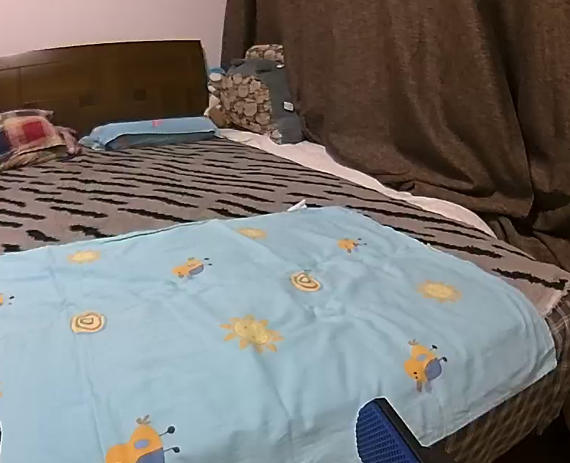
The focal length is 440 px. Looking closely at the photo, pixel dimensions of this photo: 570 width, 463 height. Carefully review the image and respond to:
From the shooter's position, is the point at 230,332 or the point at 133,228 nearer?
the point at 230,332

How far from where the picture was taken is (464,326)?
49.3cm

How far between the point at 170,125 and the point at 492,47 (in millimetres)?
1319

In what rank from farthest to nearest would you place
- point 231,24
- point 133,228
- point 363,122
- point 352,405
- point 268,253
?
1. point 231,24
2. point 363,122
3. point 133,228
4. point 268,253
5. point 352,405

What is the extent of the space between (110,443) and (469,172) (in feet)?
3.685

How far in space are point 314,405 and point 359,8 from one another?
52.84 inches

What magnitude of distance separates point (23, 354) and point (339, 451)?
329 mm

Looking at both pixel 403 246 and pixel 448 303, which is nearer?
pixel 448 303

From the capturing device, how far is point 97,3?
1808mm

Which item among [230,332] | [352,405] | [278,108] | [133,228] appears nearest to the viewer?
[352,405]

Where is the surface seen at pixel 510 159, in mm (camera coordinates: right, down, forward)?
(598, -197, 1040)

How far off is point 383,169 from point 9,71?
5.390 feet

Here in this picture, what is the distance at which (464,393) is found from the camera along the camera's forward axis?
16.55 inches

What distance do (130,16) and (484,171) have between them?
172.7 centimetres

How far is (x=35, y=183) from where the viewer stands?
118.5 cm

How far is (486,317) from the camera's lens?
0.515 m

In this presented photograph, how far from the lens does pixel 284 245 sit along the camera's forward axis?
0.718m

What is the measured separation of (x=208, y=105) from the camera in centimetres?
216.4

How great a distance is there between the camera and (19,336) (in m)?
0.418

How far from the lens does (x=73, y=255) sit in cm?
64.5

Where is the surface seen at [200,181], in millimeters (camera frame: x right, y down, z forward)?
(-226, -136, 1188)

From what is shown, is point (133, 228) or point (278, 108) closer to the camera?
point (133, 228)

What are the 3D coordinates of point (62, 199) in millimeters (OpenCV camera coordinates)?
(-539, -90, 989)
